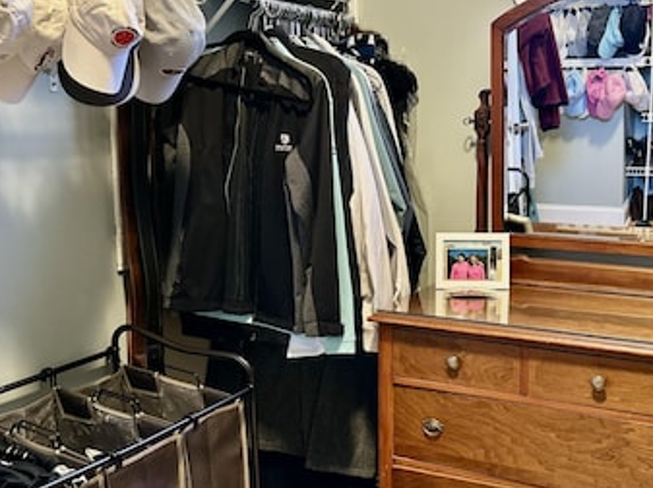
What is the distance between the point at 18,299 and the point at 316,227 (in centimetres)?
77

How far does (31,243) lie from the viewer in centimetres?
228

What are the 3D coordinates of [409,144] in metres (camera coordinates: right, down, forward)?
(0.27, -0.32, 2.69)

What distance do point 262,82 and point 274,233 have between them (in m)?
0.41

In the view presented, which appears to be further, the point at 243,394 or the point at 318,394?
the point at 318,394

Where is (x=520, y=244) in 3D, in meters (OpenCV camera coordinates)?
(0.58, 0.00, 2.46)

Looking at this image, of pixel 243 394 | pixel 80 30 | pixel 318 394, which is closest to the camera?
pixel 80 30

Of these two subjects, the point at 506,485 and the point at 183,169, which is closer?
the point at 506,485

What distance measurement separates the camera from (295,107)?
7.42ft

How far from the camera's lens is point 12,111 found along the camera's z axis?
2202 mm

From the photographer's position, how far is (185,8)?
193 cm

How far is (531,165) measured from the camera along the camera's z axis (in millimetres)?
2434

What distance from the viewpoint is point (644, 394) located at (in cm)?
182

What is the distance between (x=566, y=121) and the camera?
237 centimetres

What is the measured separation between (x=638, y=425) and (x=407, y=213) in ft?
3.07

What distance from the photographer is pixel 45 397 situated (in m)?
2.14

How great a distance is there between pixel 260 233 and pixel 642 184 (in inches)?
41.8

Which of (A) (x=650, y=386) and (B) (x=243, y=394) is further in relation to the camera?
(B) (x=243, y=394)

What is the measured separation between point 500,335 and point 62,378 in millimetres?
1202

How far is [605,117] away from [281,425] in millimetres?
1327

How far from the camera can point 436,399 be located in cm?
210

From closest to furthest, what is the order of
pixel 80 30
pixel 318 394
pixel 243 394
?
1. pixel 80 30
2. pixel 243 394
3. pixel 318 394

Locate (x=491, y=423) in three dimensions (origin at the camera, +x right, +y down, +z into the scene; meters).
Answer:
(0.40, 0.44, 2.03)
